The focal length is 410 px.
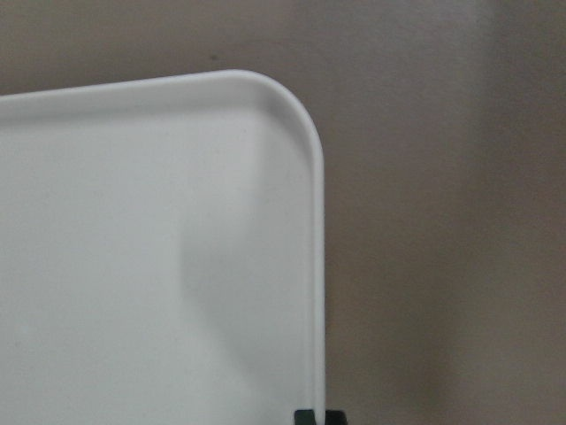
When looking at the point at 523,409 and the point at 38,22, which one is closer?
the point at 523,409

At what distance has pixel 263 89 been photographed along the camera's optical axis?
0.182 m

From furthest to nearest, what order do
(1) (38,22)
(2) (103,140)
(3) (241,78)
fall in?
(1) (38,22), (2) (103,140), (3) (241,78)

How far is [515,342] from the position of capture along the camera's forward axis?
20.4cm

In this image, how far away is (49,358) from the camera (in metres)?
0.209

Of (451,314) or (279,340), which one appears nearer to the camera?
(279,340)

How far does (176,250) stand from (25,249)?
0.277 ft

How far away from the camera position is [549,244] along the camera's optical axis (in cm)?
19.7

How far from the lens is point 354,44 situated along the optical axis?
210 millimetres

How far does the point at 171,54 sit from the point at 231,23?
3.9cm

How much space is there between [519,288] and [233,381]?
0.146 metres

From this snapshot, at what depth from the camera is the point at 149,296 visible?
0.197 metres

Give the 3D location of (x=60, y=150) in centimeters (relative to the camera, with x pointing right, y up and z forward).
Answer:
(-11.3, 3.1, 20.6)

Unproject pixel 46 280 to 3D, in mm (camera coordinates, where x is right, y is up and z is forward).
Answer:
(-121, -35, 208)

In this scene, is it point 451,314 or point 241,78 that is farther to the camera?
point 451,314

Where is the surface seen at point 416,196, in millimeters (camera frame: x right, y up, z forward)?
(68, 8, 209)

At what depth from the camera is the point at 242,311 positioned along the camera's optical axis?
0.616 ft

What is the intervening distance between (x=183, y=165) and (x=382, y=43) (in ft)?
0.382

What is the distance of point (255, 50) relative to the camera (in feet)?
0.726

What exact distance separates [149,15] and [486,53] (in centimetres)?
18.1

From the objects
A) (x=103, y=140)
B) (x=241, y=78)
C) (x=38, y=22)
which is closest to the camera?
(x=241, y=78)

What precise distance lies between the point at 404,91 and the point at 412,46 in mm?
22

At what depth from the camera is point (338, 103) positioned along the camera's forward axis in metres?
0.214
